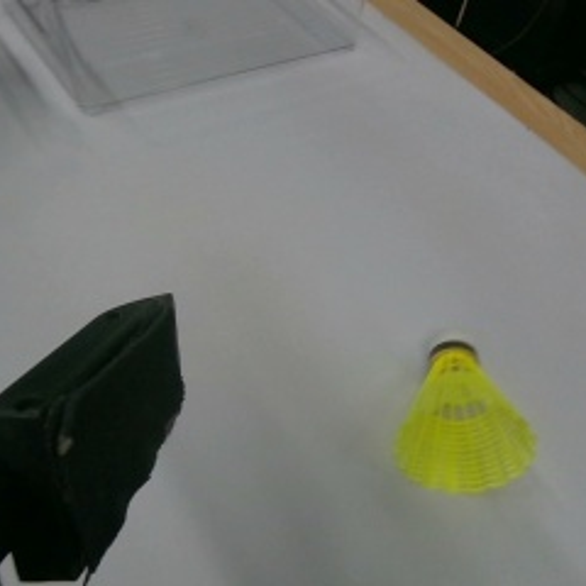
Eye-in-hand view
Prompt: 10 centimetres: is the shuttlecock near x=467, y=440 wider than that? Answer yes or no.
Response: no

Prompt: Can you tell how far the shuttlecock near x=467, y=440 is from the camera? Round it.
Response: The depth is 0.26 metres.

